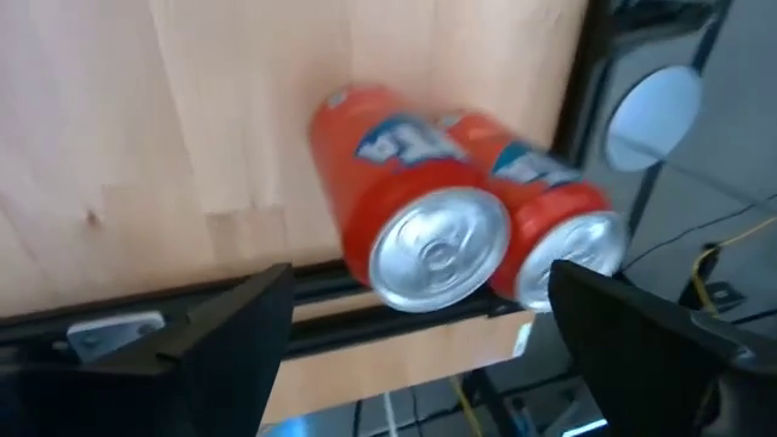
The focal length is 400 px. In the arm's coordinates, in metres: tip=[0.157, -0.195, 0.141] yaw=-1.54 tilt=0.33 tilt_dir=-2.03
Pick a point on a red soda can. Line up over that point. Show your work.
Red soda can: at (421, 219)
Spot straight below the gripper: (369, 201)
Error right in the image ≈ 0.018 m
Error up in the image ≈ -0.005 m
Image right, in the arm's axes = (cos(yaw), sin(yaw)) = (cos(-1.54), sin(-1.54)) = (0.031, -1.000)
Image up, in the arm's axes = (-sin(yaw), cos(yaw)) = (1.000, 0.031)
Move = error right * image right + error up * image up = 0.018 * (0.031, -1.000) + (-0.005) * (1.000, 0.031) = (-0.004, -0.018) m
New position = tip + move = (0.157, -0.195) + (-0.004, -0.018) = (0.153, -0.213) m
Length of the move = sqrt((-0.004)^2 + (-0.018)^2) = 0.018 m
Already lined up (within 0.02 m)? 0.018 < 0.02, so yes
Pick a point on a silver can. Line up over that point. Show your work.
Silver can: at (443, 238)
Spot straight below the gripper: (369, 201)
Error right in the image ≈ 0.029 m
Error up in the image ≈ -0.016 m
Image right, in the arm's axes = (cos(yaw), sin(yaw)) = (cos(-1.54), sin(-1.54)) = (0.031, -1.000)
Image up, in the arm's axes = (-sin(yaw), cos(yaw)) = (1.000, 0.031)
Move = error right * image right + error up * image up = 0.029 * (0.031, -1.000) + (-0.016) * (1.000, 0.031) = (-0.015, -0.029) m
New position = tip + move = (0.157, -0.195) + (-0.015, -0.029) = (0.142, -0.224) m
Length of the move = sqrt((-0.015)^2 + (-0.029)^2) = 0.033 m
Already lined up (within 0.02 m)? 0.033 >= 0.02, so no
